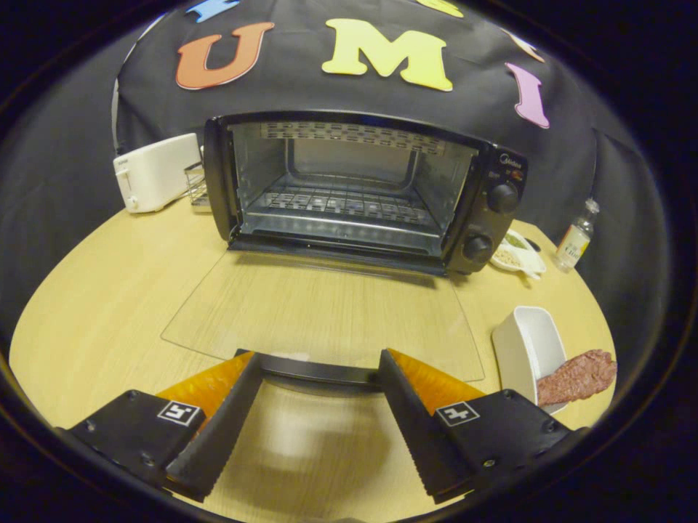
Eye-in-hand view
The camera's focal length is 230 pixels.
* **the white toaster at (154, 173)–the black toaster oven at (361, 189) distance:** 0.42 metres
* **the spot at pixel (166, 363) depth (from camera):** 0.14 metres
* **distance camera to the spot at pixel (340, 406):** 0.15 metres
